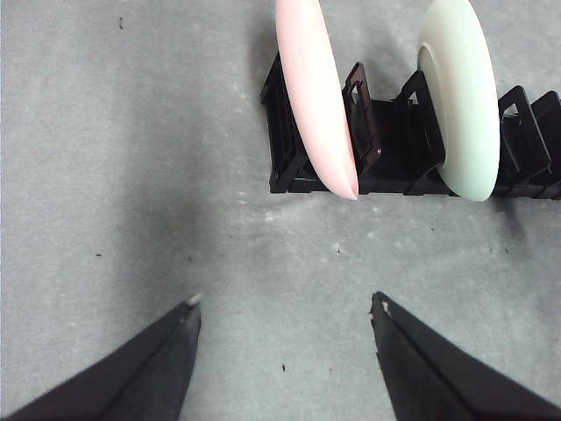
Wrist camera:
the point at [101, 171] camera depth	35.3 centimetres
depth of the point at [181, 312]	10.8 centimetres
point-to-point distance the point at [89, 395]–the point at [181, 312]	3.6 centimetres
camera proximity the point at [520, 341] vs the point at [89, 395]	The point at [89, 395]
farther object (the point at [152, 266] | the point at [414, 350])	The point at [152, 266]
